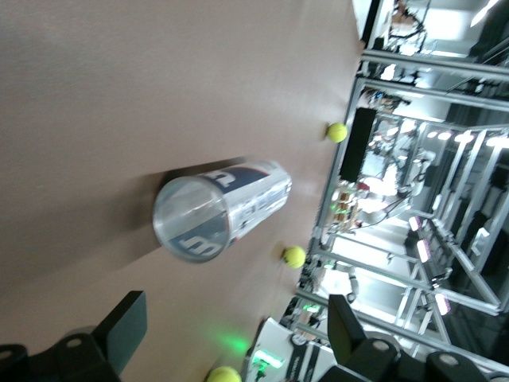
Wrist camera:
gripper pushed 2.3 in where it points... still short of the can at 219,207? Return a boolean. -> True
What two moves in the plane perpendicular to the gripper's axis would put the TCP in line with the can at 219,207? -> Left 22 mm / up 43 mm.
